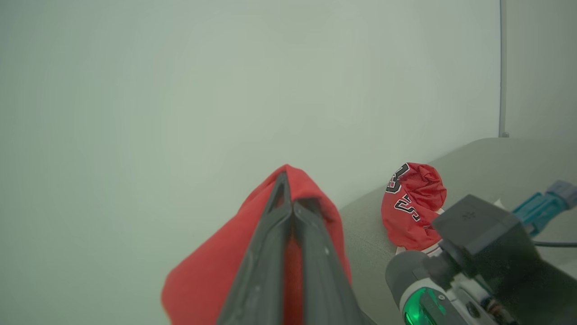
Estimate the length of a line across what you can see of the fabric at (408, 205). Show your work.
True size ~ 13.2 cm
Endpoints: (382, 202), (438, 210)
Apparent size = sqrt((438 - 382)**2 + (210 - 202)**2) = 57 px
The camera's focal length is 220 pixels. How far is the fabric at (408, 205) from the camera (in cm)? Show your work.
Depth = focal length * true size / apparent size = 220 * 13.2 / 57 = 50.9 cm
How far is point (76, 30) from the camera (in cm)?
39.0
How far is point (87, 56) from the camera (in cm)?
40.9
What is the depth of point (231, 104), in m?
0.57
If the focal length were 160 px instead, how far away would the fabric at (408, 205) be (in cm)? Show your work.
Depth = focal length * true size / apparent size = 160 * 13.2 / 57 = 37.1 cm
